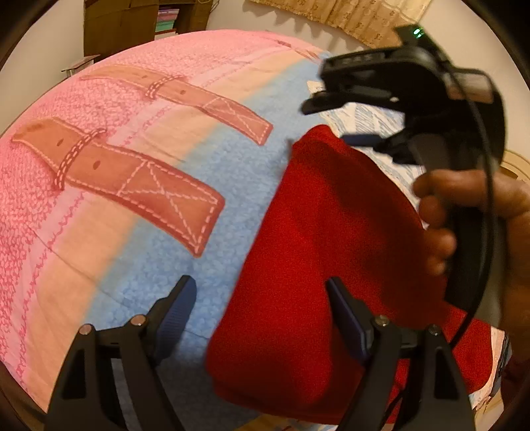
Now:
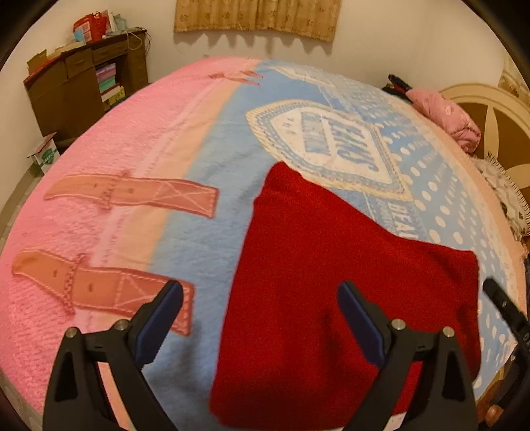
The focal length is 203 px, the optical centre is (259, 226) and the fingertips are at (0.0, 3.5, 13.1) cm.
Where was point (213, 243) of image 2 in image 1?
[257, 167]
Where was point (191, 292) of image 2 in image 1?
[219, 205]
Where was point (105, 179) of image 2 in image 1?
[157, 75]
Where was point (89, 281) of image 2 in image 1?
[98, 158]
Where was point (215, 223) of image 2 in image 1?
[263, 151]
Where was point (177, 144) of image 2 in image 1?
[239, 75]
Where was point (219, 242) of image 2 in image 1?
[263, 169]
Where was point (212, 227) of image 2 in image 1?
[259, 152]
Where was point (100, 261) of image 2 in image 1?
[121, 141]
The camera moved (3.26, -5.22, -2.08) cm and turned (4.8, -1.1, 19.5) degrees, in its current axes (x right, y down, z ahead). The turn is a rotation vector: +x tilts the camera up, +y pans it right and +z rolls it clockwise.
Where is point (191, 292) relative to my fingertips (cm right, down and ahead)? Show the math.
In image 1: (219, 205)
Lens distortion: too large to triangulate
Estimated depth ≈ 16.5 cm
Right of the camera ≈ -5.9 cm
Down from the camera ≈ 5.8 cm
Offset = (right, down, depth) - fingertips = (-5.9, 5.8, 16.5) - (0.0, 3.5, 13.1) = (-5.9, 2.3, 3.4) cm
Would the fingertips close on that exact spot? no
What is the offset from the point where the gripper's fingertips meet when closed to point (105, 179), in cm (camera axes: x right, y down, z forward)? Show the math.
In image 1: (157, 75)
Lens distortion: too large to triangulate
Estimated depth ≈ 20.0 cm
Right of the camera ≈ -19.6 cm
Down from the camera ≈ -5.9 cm
Offset = (right, down, depth) - fingertips = (-19.6, -5.9, 20.0) - (0.0, 3.5, 13.1) = (-19.6, -9.4, 6.9) cm
Would the fingertips close on that exact spot? no
